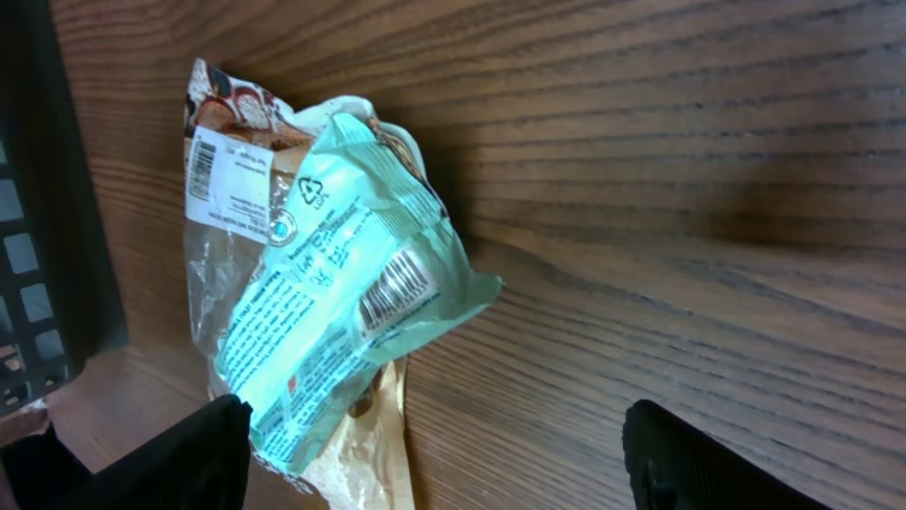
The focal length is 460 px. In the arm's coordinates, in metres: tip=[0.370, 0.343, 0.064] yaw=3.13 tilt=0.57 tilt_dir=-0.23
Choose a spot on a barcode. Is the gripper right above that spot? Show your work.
Barcode: pixel (401, 285)
Where the gripper would land: (563, 302)
Offset right in the image ≈ -0.038 m
Offset up in the image ≈ 0.011 m
Image right, in the arm's axes = (cos(yaw), sin(yaw)) = (cos(3.13), sin(3.13)) = (-1.000, 0.012)
Image up, in the arm's axes = (-sin(yaw), cos(yaw)) = (-0.012, -1.000)
Move = offset right × image right + offset up × image up = -0.038 × (-1.000, 0.012) + 0.011 × (-0.012, -1.000) = (0.038, -0.011) m
Goal = tip + move = (0.370, 0.343) + (0.038, -0.011) = (0.408, 0.332) m
Length of the move = √(0.038² + (-0.011)²) = 0.040 m
Lined up (within 0.02 m)? 0.040 ≥ 0.02, so no
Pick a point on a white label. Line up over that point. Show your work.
White label: pixel (228, 172)
Where the gripper would land: (563, 302)
Offset right in the image ≈ -0.129 m
Offset up in the image ≈ 0.037 m
Image right, in the arm's axes = (cos(yaw), sin(yaw)) = (cos(3.13), sin(3.13)) = (-1.000, 0.012)
Image up, in the arm's axes = (-sin(yaw), cos(yaw)) = (-0.012, -1.000)
Move = offset right × image right + offset up × image up = -0.129 × (-1.000, 0.012) + 0.037 × (-0.012, -1.000) = (0.129, -0.039) m
Goal = tip + move = (0.370, 0.343) + (0.129, -0.039) = (0.499, 0.304) m
Length of the move = √(0.129² + (-0.039)²) = 0.135 m
Lined up already (within 0.02 m)? 0.135 ≥ 0.02, so no
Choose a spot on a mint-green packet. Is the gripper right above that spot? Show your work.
Mint-green packet: pixel (365, 284)
Where the gripper would land: (563, 302)
Offset right in the image ≈ -0.053 m
Offset up in the image ≈ 0.007 m
Image right, in the arm's axes = (cos(yaw), sin(yaw)) = (cos(3.13), sin(3.13)) = (-1.000, 0.012)
Image up, in the arm's axes = (-sin(yaw), cos(yaw)) = (-0.012, -1.000)
Move = offset right × image right + offset up × image up = -0.053 × (-1.000, 0.012) + 0.007 × (-0.012, -1.000) = (0.053, -0.008) m
Goal = tip + move = (0.370, 0.343) + (0.053, -0.008) = (0.423, 0.335) m
Length of the move = √(0.053² + (-0.008)²) = 0.054 m
Lined up (within 0.02 m)? 0.054 ≥ 0.02, so no
